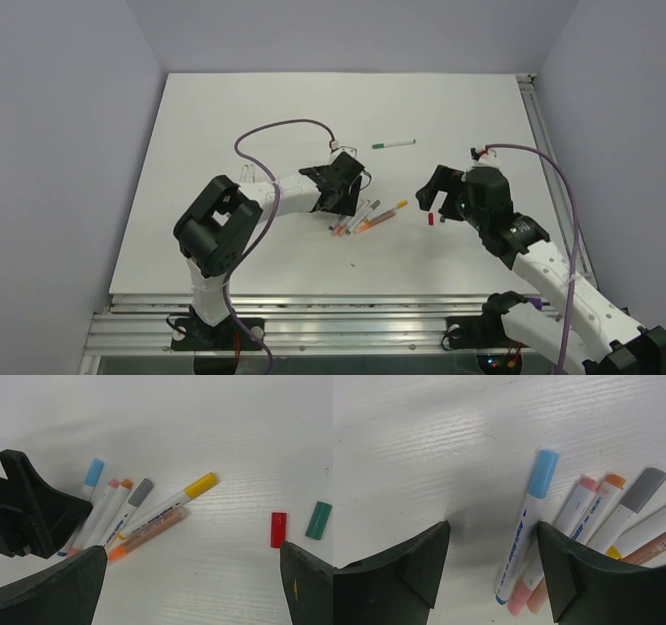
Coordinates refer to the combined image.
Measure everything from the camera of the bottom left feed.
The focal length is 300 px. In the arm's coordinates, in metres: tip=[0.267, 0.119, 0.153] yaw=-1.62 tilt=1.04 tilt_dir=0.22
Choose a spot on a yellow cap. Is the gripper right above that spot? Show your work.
Yellow cap: pixel (201, 484)
Spot straight below the gripper: (257, 547)
Offset right in the picture ≈ -0.048 m
Offset up in the picture ≈ 0.059 m
Picture right, in the arm's axes = (cos(yaw), sin(yaw)) = (cos(-1.62), sin(-1.62)) = (-0.049, -0.999)
Picture up, in the arm's axes = (-sin(yaw), cos(yaw)) = (0.999, -0.049)
Move = offset right × picture right + offset up × picture up = -0.048 × (-0.049, -0.999) + 0.059 × (0.999, -0.049) = (0.061, 0.045) m
Target = tip + move = (0.267, 0.119) + (0.061, 0.045) = (0.328, 0.164) m
Distance to move = √(0.061² + 0.045²) = 0.076 m
Lined up (within 0.02 m)? 0.076 ≥ 0.02, so no
